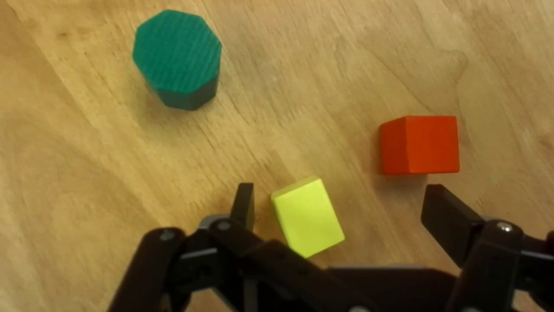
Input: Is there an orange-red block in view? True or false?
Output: True.
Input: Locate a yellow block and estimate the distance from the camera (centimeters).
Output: (309, 219), 15.8 cm
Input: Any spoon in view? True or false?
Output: False.
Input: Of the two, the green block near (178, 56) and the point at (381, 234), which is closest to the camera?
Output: The green block near (178, 56).
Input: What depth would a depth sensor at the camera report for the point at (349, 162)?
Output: 19.5 cm.
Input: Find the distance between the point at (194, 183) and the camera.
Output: 17.7 cm.
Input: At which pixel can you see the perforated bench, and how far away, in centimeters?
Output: Not in frame.
